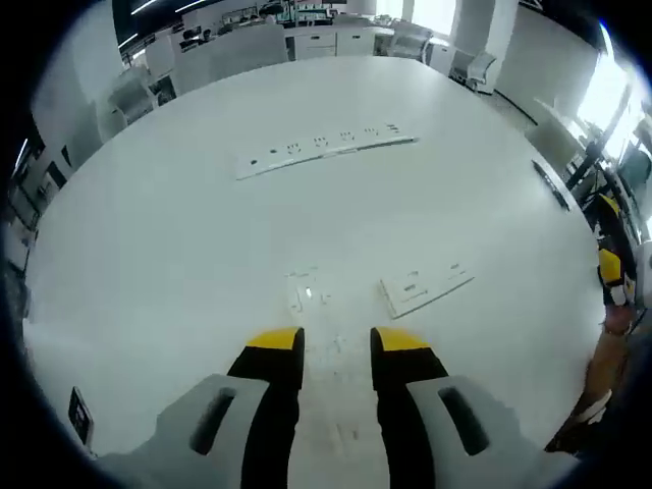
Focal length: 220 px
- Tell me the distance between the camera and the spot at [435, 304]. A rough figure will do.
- ~20 cm.
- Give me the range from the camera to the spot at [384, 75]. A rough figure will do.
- ~52 cm.
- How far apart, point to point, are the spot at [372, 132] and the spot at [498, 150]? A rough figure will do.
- ~30 cm.
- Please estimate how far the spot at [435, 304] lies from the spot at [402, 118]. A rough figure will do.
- ~35 cm.
